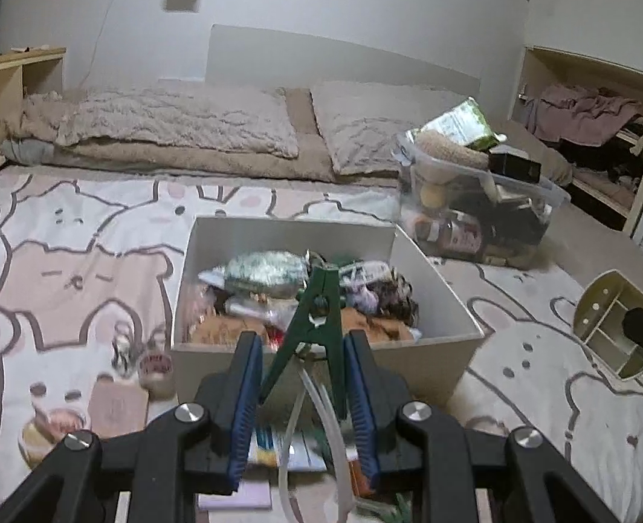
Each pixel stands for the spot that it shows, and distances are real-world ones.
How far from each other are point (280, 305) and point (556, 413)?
405 millimetres

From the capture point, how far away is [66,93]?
941mm

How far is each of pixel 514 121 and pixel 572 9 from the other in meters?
0.654

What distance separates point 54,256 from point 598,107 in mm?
1806

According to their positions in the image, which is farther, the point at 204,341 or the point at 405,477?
the point at 204,341

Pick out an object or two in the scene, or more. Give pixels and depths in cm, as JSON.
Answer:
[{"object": "bear-print bedspread", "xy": [61, 269], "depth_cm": 48.0}, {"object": "pink card", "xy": [119, 408], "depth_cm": 31.6}, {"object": "tape roll", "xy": [155, 367], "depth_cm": 37.0}, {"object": "green clip", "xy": [313, 323], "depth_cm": 12.2}, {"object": "white box", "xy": [430, 354], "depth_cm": 34.8}]

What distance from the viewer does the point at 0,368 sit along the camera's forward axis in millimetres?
297

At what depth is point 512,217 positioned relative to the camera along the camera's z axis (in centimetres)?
71.5

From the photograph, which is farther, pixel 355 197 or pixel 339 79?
pixel 339 79

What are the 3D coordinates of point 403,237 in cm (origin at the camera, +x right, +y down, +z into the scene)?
(12.4, -3.5, 54.9)

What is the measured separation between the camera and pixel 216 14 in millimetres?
1063

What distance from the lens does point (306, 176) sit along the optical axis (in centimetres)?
100.6

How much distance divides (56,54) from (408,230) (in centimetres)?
128.7

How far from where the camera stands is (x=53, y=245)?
0.518 meters

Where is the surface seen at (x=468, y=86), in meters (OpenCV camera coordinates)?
(0.675, -0.779, 1.447)

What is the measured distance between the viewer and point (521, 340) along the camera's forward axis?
54.3 cm

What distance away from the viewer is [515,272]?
0.745 meters
